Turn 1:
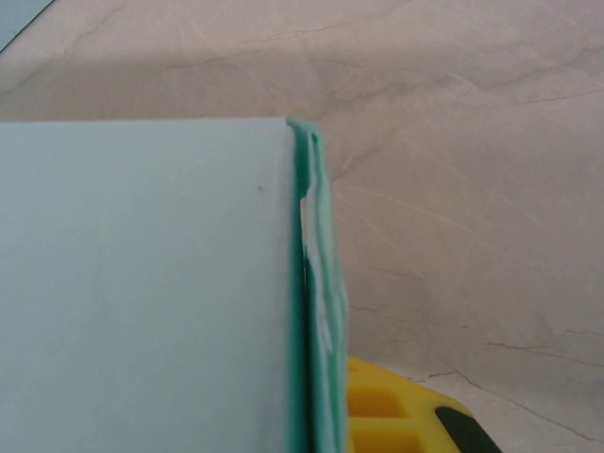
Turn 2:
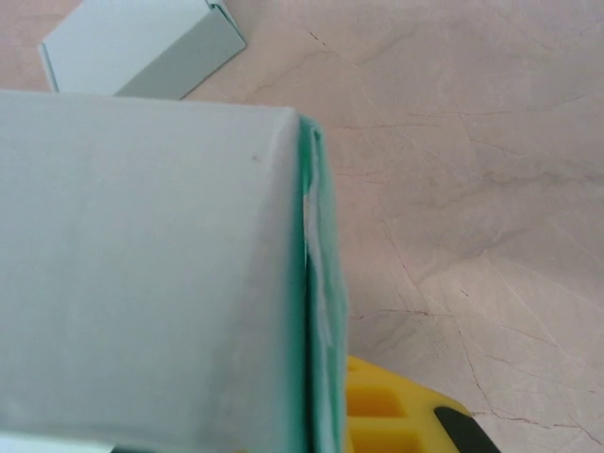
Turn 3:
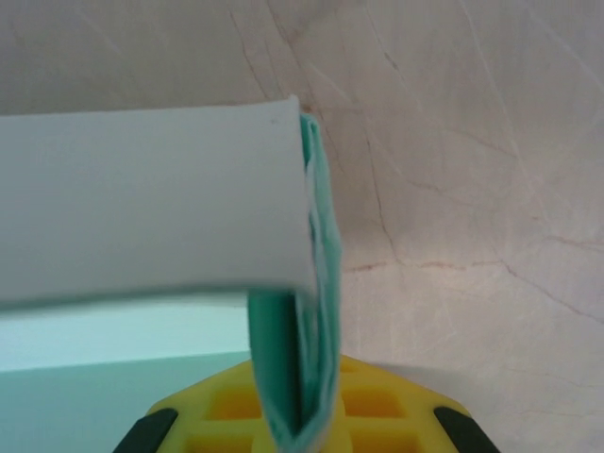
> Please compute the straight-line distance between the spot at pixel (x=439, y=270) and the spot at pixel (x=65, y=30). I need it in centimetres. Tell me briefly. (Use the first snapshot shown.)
approx 25.9 centimeters
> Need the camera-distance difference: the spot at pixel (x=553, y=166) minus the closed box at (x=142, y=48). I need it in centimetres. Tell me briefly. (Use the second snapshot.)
Just about -7.2 centimeters.
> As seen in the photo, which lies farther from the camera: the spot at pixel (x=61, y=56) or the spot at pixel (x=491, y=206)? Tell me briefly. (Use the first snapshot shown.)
The spot at pixel (x=61, y=56) is more distant.
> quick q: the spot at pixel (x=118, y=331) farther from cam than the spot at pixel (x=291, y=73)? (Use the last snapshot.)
yep
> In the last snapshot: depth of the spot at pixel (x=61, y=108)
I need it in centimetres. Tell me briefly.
It's 9.0 centimeters away.
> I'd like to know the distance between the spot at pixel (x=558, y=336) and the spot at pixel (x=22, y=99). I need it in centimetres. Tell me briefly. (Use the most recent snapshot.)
My estimate is 19.0 centimeters.
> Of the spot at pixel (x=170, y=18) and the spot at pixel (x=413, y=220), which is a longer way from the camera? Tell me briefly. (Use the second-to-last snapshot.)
Farther: the spot at pixel (x=170, y=18)
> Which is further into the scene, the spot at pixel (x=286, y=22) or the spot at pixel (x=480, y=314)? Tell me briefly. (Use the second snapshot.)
The spot at pixel (x=286, y=22) is the farther one.
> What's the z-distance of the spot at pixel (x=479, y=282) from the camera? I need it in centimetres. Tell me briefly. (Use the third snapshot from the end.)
About 14.3 centimeters.
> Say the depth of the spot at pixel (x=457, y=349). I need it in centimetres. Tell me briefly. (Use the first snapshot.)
Looks like 14.1 centimeters.
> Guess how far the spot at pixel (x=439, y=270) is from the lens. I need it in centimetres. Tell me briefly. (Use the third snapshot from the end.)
14.8 centimeters, roughly.
